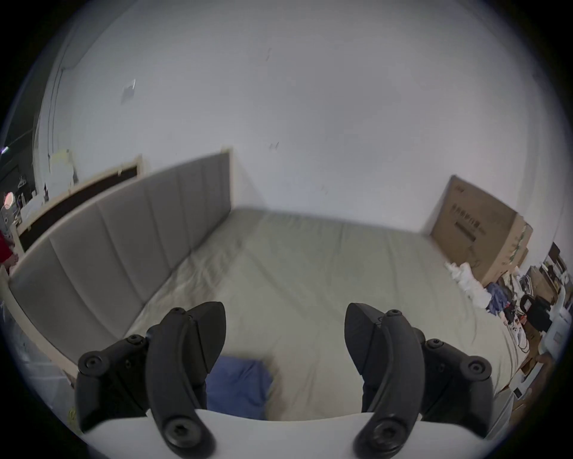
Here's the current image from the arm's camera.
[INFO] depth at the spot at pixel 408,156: 809 mm
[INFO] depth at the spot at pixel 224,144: 938 mm
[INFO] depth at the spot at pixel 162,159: 1008 mm
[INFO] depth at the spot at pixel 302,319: 454 mm
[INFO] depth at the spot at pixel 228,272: 592 mm
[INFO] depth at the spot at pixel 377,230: 982 mm
